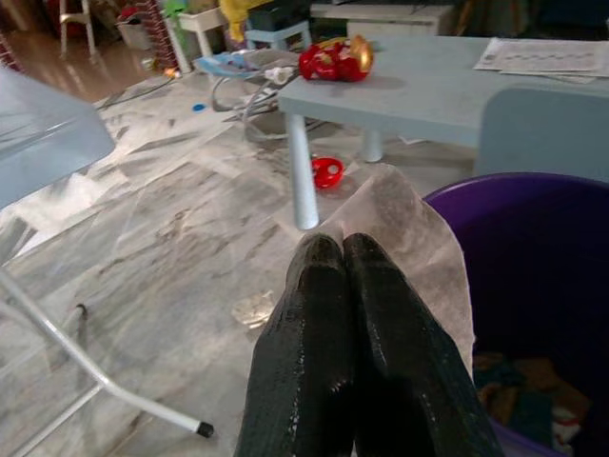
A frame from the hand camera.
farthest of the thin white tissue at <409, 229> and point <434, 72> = Point <434, 72>
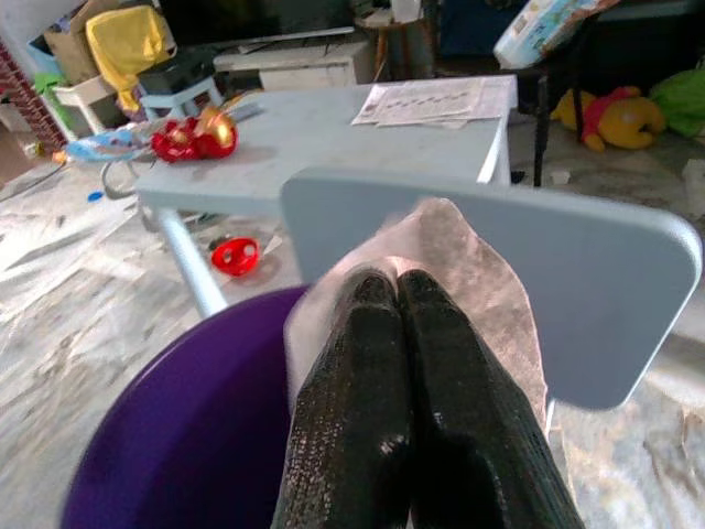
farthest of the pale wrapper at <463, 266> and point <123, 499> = Point <123, 499>
